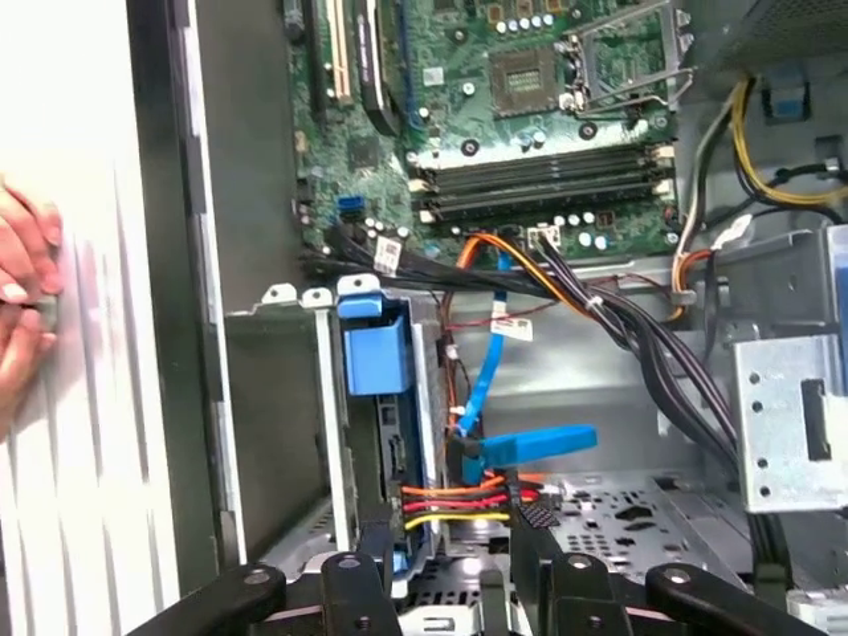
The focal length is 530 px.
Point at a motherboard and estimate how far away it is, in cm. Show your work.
Pixel: (455, 118)
Endpoints: (296, 131), (675, 131)
Apparent size = 675 - 296 = 379 px
Real size ≈ 24.8 cm
Depth = focal length · real size / apparent size = 530 · 24.8 / 379 = 34.7 cm
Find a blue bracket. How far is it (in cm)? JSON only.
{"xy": [554, 437], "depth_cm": 22.4}
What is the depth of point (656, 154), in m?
0.310
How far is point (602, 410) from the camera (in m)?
0.349
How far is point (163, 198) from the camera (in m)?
0.209
